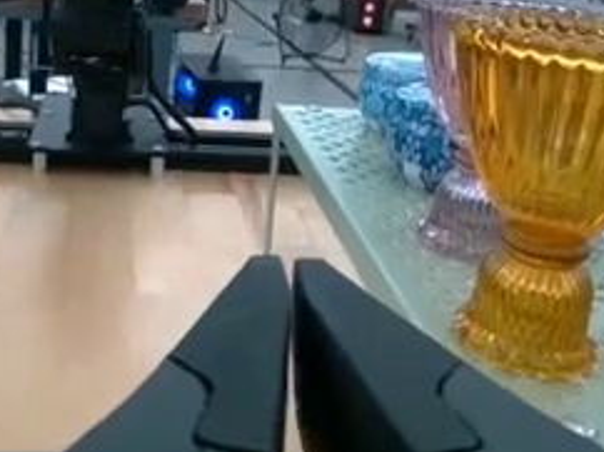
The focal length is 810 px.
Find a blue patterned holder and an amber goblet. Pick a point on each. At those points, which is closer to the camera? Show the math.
Blue patterned holder: at (390, 61), depth ≈ 43.8 cm
Amber goblet: at (590, 88), depth ≈ 18.4 cm
Compare the depths: 18.4 < 43.8
Closer to the camera: amber goblet
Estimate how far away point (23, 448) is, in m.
0.377
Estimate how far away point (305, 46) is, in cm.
491.6
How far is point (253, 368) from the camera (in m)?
0.072
